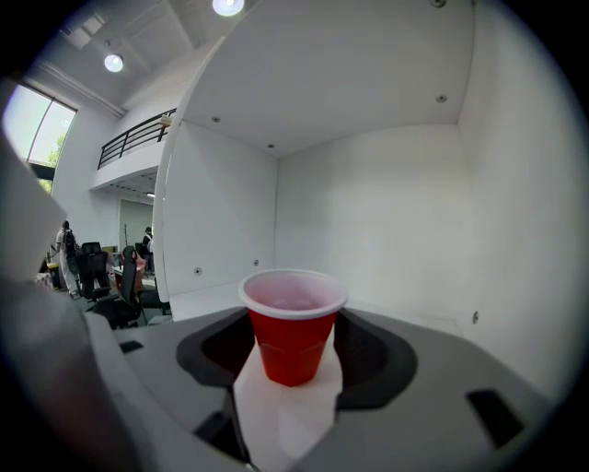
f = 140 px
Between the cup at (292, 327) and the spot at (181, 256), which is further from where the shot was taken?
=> the spot at (181, 256)
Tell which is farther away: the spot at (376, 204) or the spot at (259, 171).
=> the spot at (259, 171)
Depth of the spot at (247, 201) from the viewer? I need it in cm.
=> 28.7 centimetres
